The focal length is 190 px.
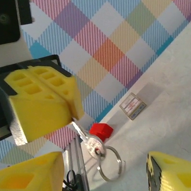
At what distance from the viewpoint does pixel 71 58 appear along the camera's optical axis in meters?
0.667

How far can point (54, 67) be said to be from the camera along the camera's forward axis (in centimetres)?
15.9

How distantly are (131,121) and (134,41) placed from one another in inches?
12.78

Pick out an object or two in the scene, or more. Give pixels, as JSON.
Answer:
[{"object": "ring", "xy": [110, 163]}, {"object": "key", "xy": [85, 134]}]

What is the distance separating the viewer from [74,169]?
59.0 cm

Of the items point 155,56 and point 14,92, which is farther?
point 155,56

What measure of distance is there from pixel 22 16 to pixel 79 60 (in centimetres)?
51.0

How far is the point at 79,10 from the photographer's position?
627 mm

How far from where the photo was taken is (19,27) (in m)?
0.160

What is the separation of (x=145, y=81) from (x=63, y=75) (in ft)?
1.615

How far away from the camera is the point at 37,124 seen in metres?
0.121

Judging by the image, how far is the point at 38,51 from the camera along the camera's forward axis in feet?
2.106

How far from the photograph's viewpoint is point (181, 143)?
344mm

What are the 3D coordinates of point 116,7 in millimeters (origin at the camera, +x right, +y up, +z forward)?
(74, 307, 645)

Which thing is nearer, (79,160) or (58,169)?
(58,169)

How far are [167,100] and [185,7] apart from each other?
446 mm

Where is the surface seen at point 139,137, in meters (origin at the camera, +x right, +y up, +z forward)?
(0.104, -0.101, 0.449)

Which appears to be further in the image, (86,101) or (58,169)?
(86,101)
